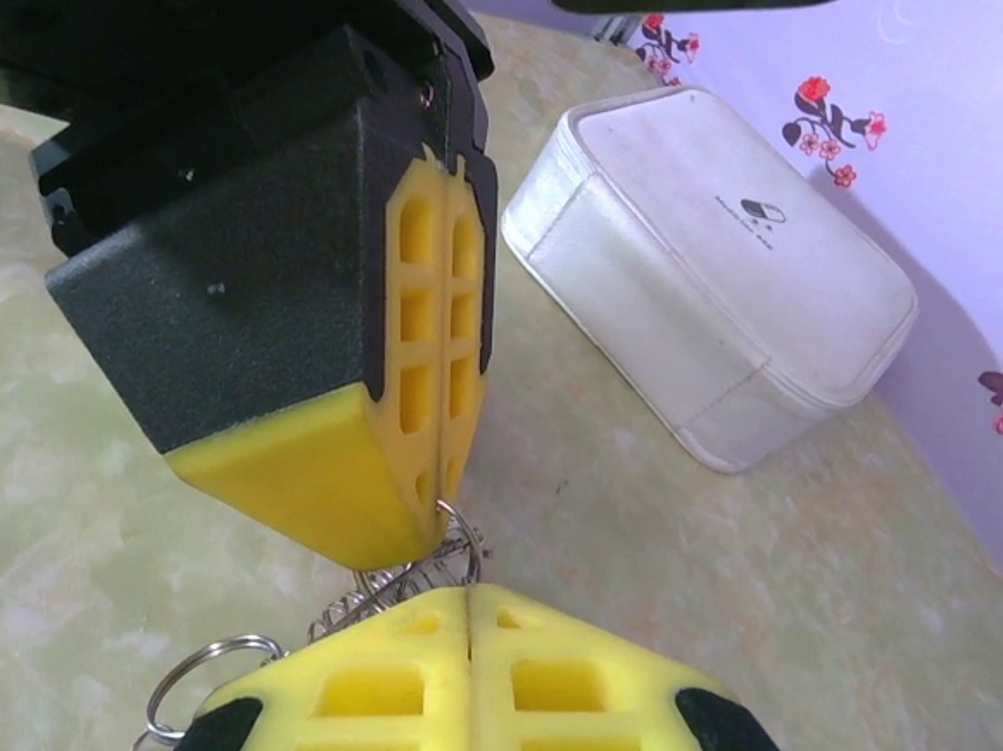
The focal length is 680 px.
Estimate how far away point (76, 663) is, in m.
0.244
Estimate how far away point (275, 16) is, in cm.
8.4
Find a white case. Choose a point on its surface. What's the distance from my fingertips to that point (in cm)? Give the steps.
Where the fingertips would meet: at (467, 620), depth ≈ 9.3 cm
White case: at (727, 271), depth ≈ 41.2 cm
Ahead = object depth − fingertip depth = 41.2 − 9.3 = 31.9 cm
Right of the fingertips ≈ 16.6 cm
Down from the fingertips ≈ -8.9 cm
Distance = √(ahead² + right² + down²) = √(31.9² + 16.6² + (-8.9)²) = 37.0 cm
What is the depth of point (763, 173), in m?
0.507
